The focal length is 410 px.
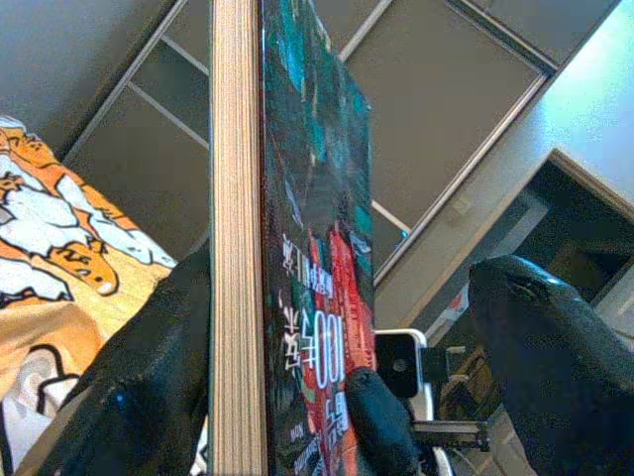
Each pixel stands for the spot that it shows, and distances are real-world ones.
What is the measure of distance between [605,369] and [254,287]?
6.0 centimetres

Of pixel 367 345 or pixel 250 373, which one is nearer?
pixel 250 373

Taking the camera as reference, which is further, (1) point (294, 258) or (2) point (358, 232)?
(2) point (358, 232)

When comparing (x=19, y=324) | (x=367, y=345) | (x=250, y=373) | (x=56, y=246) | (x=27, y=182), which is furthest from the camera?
(x=27, y=182)

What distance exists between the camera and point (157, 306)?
7.0 cm

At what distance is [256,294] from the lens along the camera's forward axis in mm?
81

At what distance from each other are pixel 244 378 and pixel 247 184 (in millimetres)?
40

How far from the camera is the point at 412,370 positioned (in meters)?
0.255

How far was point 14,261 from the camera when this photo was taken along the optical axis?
533mm

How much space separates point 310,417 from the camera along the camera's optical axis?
0.106 m

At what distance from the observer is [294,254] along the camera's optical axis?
105 millimetres

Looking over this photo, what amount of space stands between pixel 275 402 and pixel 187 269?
0.031 metres

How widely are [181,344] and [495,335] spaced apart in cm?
6.4

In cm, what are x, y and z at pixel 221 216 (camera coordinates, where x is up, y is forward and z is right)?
(0.5, 8.5, -2.1)

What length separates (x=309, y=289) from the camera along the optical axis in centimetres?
12.1

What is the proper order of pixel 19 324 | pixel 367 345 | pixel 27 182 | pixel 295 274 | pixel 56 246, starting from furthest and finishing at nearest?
pixel 27 182 > pixel 56 246 > pixel 19 324 > pixel 367 345 > pixel 295 274

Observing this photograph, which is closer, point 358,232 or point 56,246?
point 358,232

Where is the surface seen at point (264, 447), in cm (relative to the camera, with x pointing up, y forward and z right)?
(-3.7, 7.4, -1.0)

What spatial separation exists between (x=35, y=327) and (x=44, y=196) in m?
0.459

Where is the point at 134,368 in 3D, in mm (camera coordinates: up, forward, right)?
(-19, 60, -28)

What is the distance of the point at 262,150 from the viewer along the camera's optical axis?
0.303ft

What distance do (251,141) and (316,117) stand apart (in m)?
0.068

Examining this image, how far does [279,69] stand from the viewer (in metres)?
0.112
